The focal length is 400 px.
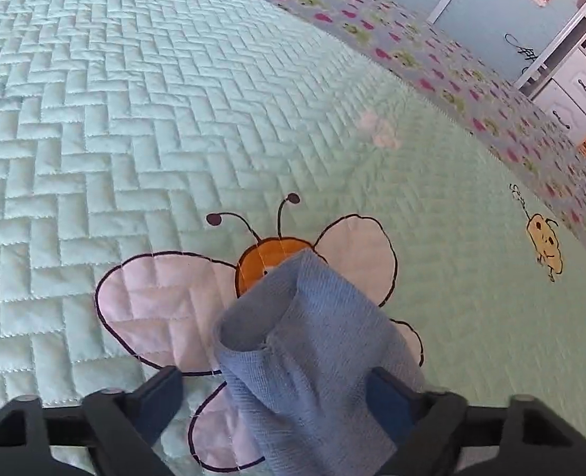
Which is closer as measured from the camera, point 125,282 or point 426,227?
point 125,282

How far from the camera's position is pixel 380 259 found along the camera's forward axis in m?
0.274

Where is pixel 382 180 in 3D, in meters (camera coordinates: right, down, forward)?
(0.077, -0.050, 0.334)

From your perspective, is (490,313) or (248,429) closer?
(248,429)

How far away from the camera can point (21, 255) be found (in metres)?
0.165

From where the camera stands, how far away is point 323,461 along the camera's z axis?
15.3cm

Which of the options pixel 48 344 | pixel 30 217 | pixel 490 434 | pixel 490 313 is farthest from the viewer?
pixel 490 313

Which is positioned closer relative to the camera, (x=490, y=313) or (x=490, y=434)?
(x=490, y=434)

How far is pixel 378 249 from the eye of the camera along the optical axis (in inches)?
10.99

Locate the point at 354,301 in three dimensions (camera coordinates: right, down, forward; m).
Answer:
(0.031, 0.032, 0.197)

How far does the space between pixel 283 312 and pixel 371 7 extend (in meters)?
0.800

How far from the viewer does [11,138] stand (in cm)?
20.0

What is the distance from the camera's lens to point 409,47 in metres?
0.667

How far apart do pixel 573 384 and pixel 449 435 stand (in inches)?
14.23

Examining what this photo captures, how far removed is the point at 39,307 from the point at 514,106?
102.9 centimetres

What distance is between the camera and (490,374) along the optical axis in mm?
259

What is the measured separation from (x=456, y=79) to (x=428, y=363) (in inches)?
25.40

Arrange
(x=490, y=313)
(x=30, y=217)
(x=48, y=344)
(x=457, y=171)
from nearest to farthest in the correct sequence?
(x=48, y=344) < (x=30, y=217) < (x=490, y=313) < (x=457, y=171)

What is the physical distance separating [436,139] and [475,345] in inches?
10.46

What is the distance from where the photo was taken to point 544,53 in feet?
5.106

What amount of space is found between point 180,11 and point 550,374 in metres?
0.533

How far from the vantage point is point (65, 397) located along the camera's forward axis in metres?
0.139

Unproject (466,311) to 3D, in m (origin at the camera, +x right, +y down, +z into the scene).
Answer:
(0.138, 0.055, 0.287)
